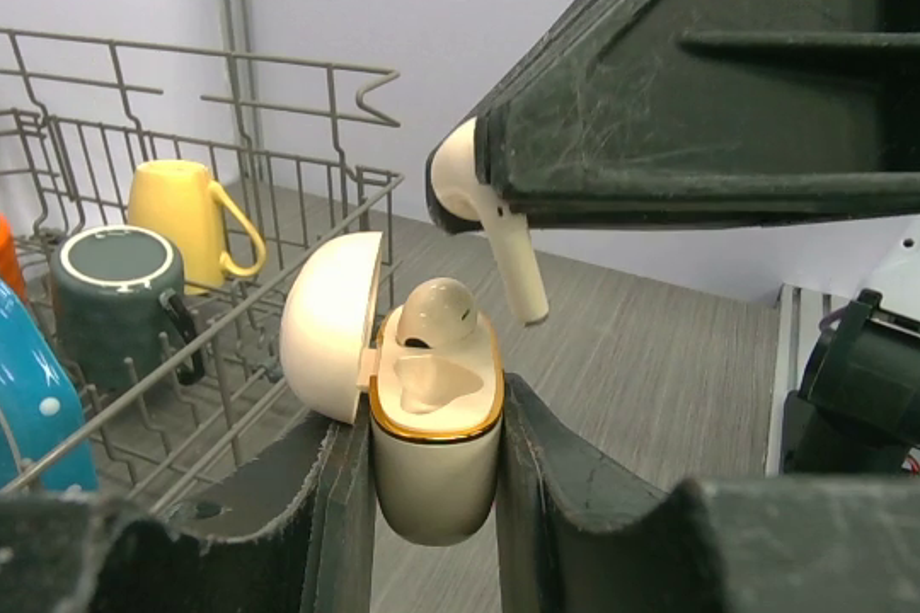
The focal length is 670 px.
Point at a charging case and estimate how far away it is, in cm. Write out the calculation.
Location: (437, 399)
Edges: (316, 251), (493, 497)
Apparent size = √((493 - 316)² + (497 - 251)²) = 303 px
Real size ≈ 5.2 cm
Depth = focal length · real size / apparent size = 670 · 5.2 / 303 = 11.5 cm
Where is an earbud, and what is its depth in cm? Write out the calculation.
Location: (471, 200)
Edges: (445, 140), (539, 321)
Apparent size = √((539 - 445)² + (321 - 140)²) = 204 px
Real size ≈ 3.2 cm
Depth = focal length · real size / apparent size = 670 · 3.2 / 204 = 10.5 cm
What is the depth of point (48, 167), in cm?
67.9
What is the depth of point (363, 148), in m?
0.875
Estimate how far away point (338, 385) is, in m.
0.103
